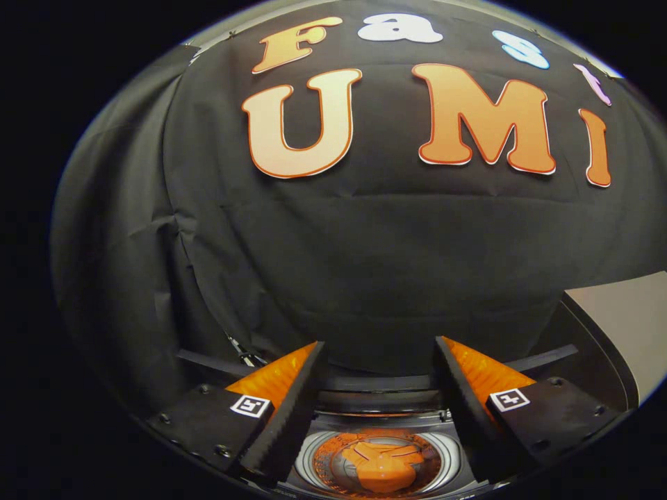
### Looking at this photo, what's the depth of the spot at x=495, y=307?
53.3 centimeters

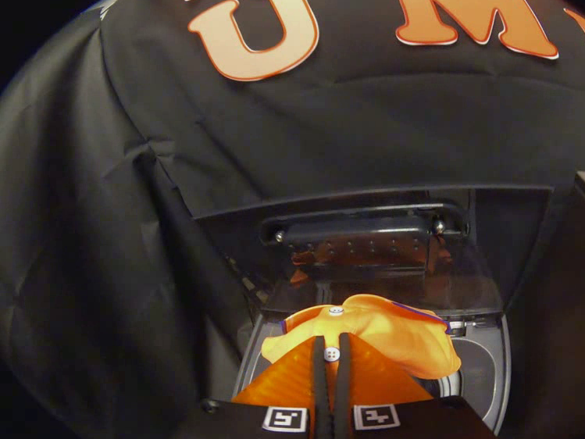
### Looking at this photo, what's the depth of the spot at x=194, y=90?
58.9 centimeters

